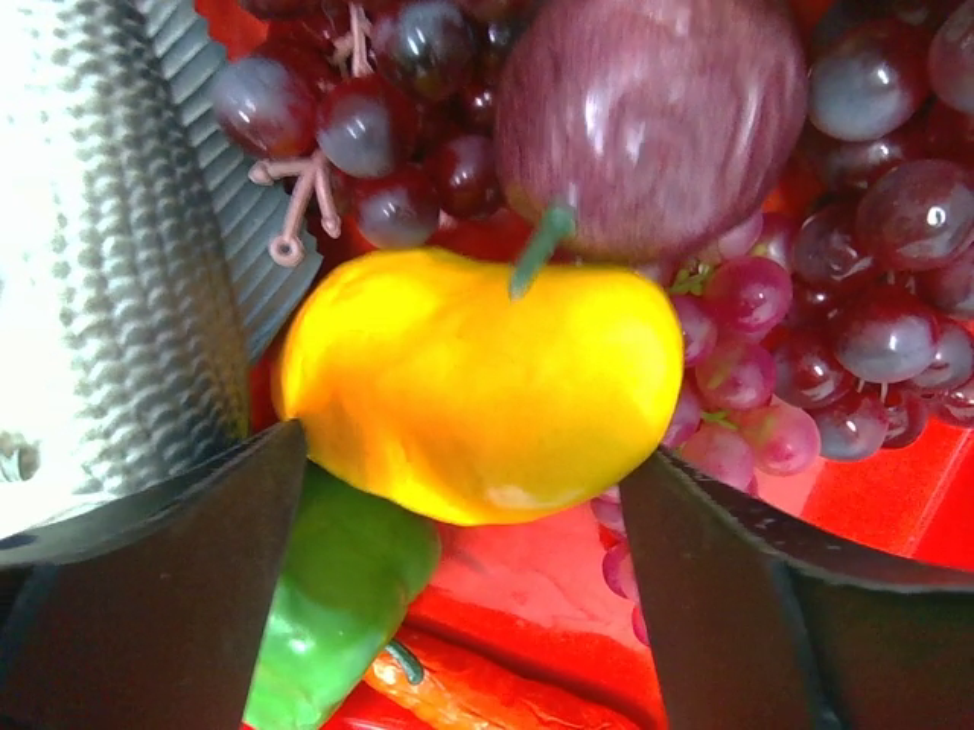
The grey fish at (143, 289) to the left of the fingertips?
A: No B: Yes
B
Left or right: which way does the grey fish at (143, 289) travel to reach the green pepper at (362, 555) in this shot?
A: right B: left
A
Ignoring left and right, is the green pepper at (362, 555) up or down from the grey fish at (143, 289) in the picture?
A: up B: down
B
